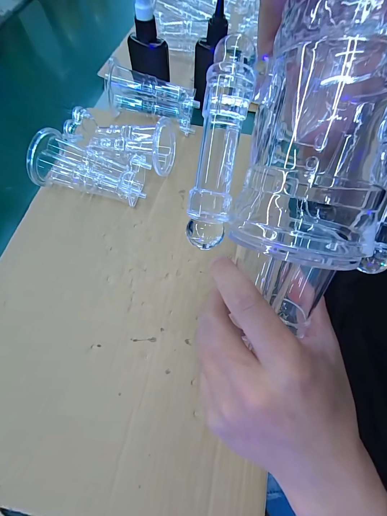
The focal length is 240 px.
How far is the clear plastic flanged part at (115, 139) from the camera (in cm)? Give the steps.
Endpoints: (72, 110), (175, 153)
Actual span ≈ 15.2 cm
Apparent span = √((175 − 72)² + (153 − 110)²) = 112 px
Depth = focal length × actual span / apparent span = 240 × 15.2 / 112 = 32.6 cm
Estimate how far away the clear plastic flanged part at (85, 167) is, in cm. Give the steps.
Endpoints: (26, 156), (145, 195)
Actual span ≈ 16.1 cm
Apparent span = √((145 − 26)² + (195 − 156)²) = 125 px
Depth = focal length × actual span / apparent span = 240 × 16.1 / 125 = 30.9 cm
